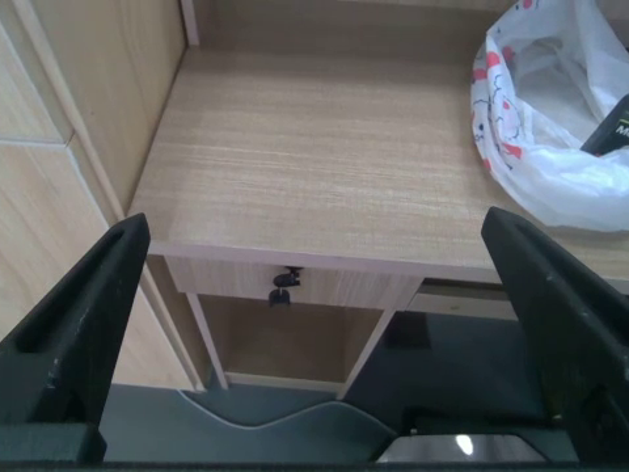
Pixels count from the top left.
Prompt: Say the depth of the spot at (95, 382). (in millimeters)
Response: 87 mm

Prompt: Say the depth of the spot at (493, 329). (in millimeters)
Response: 1169 mm

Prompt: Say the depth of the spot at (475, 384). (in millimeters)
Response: 1070 mm

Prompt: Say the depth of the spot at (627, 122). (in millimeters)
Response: 430 mm

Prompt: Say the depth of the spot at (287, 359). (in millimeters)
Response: 936 mm

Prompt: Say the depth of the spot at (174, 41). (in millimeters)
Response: 536 mm

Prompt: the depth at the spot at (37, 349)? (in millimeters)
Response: 79 mm

